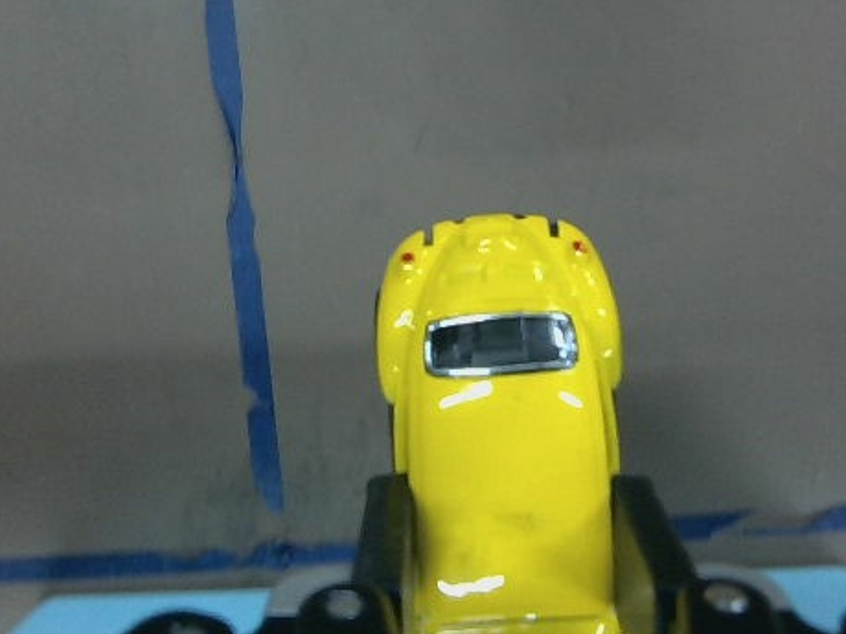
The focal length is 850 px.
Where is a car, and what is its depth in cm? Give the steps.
Pixel: (499, 315)
Opposite edges: (498, 214), (498, 618)
Size in pixels = 618 − 214 = 404 px
Real size ≈ 7.5 cm
Depth = focal length × real size ÷ size in pixels = 850 × 7.5 ÷ 404 = 15.8 cm
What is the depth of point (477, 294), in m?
0.16
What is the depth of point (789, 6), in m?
0.28
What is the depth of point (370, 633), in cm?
10.7
